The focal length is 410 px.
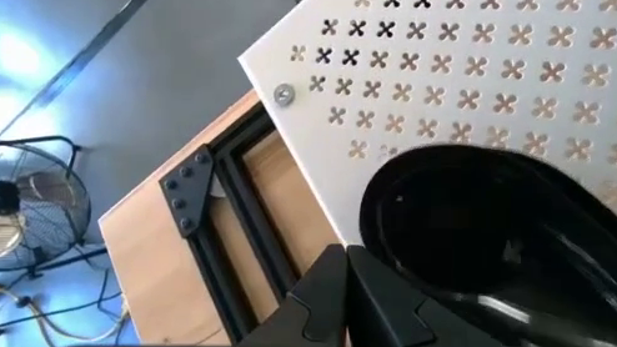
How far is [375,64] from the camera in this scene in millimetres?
152

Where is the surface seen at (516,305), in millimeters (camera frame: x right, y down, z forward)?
(63, 40, 118)

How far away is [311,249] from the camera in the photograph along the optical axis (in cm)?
31.6

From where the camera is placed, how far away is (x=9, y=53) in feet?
6.858

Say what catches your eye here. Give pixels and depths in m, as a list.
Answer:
- rounded plate [498,256]: 0.123 m

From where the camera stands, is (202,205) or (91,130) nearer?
(202,205)

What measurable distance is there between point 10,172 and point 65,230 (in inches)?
11.64

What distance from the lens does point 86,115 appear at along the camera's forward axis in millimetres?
1753

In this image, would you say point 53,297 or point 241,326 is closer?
point 241,326

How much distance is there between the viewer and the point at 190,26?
5.083 ft

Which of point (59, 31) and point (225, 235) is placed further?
point (59, 31)

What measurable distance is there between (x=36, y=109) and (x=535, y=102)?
2.262 meters

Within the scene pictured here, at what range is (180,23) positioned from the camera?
62.09 inches

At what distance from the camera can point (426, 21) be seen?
14.4 cm

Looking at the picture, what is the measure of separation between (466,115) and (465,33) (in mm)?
28

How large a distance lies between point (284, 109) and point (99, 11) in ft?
6.564

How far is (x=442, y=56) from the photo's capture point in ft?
0.460

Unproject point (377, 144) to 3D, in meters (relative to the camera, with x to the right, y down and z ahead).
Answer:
(0.025, -0.010, 0.146)
